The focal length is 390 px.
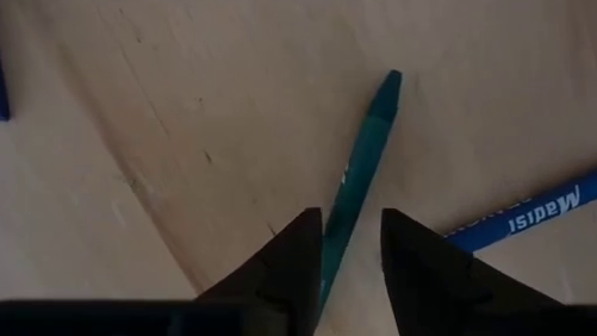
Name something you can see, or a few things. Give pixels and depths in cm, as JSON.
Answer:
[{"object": "teal crayon", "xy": [359, 178], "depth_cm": 10.9}]

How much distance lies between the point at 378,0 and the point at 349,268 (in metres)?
0.08

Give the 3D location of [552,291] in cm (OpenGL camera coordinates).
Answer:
(8.7, -4.2, -12.6)

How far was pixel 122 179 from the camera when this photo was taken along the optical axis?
113 millimetres

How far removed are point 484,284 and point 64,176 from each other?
0.11 meters

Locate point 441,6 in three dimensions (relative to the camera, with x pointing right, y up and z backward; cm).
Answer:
(3.8, 4.3, -10.0)

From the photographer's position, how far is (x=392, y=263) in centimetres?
9.2

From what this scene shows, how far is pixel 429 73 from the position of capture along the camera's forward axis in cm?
10.5

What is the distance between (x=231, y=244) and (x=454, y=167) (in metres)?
0.07

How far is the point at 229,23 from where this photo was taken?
3.98 inches

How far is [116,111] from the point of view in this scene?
0.11 metres

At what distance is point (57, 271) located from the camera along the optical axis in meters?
0.12

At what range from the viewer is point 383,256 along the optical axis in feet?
0.33

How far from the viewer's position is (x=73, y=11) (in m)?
0.10

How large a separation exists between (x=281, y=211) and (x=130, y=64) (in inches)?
2.27
